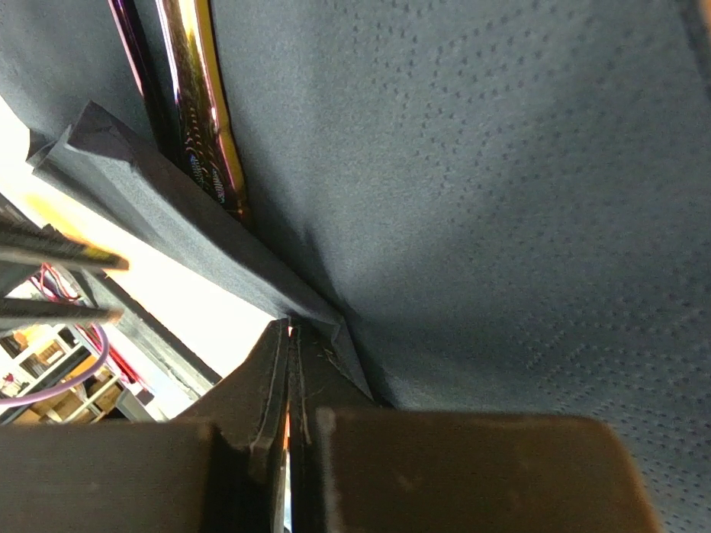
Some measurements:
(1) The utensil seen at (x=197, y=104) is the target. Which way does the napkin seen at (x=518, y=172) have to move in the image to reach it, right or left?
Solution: left
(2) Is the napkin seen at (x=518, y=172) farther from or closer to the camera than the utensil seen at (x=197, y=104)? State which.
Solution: closer
